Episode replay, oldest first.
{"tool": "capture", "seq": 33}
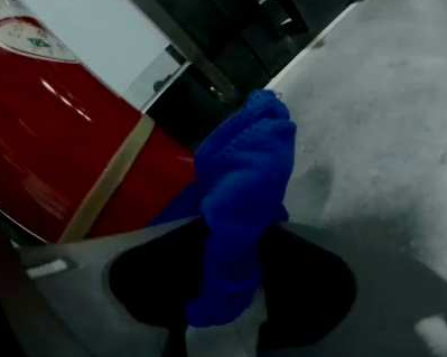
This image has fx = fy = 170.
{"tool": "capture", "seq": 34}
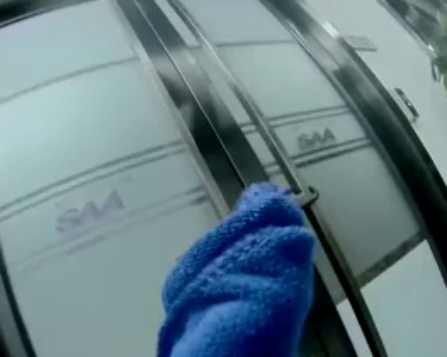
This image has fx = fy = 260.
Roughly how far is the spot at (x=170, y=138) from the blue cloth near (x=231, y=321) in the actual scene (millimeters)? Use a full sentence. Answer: Measured point to point, the spot at (x=170, y=138) and the blue cloth near (x=231, y=321) are 779 millimeters apart.
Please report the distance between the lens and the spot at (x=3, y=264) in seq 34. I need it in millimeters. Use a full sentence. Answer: Seen from the camera, the spot at (x=3, y=264) in seq 34 lies at a depth of 526 millimeters.
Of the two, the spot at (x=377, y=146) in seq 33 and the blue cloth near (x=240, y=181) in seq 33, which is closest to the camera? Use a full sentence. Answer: The nearer to the camera, of the spot at (x=377, y=146) in seq 33 and the blue cloth near (x=240, y=181) in seq 33, is the blue cloth near (x=240, y=181) in seq 33.
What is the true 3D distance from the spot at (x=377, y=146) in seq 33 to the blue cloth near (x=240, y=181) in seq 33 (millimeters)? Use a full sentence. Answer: Going straight from the spot at (x=377, y=146) in seq 33 to the blue cloth near (x=240, y=181) in seq 33 covers 156 millimeters.
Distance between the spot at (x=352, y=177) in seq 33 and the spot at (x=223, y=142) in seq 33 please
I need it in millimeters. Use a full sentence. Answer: The straight-line distance between the spot at (x=352, y=177) in seq 33 and the spot at (x=223, y=142) in seq 33 is 135 millimeters.
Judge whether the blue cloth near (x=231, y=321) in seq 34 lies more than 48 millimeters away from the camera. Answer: Yes.
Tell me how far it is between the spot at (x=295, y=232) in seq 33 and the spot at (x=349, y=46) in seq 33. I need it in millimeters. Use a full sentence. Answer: A string stretched from the spot at (x=295, y=232) in seq 33 to the spot at (x=349, y=46) in seq 33 would measure 378 millimeters.
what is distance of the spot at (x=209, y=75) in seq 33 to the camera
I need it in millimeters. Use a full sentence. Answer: Along the camera's viewing axis, the spot at (x=209, y=75) in seq 33 is 246 millimeters out.
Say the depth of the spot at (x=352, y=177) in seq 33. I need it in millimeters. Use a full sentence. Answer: From where the picture was taken, the spot at (x=352, y=177) in seq 33 is about 142 millimeters away.
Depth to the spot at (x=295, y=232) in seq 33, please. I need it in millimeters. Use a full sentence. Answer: Seen from the camera, the spot at (x=295, y=232) in seq 33 lies at a depth of 76 millimeters.
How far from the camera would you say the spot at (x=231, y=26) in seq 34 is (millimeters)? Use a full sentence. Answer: The depth at the spot at (x=231, y=26) in seq 34 is 1212 millimeters.
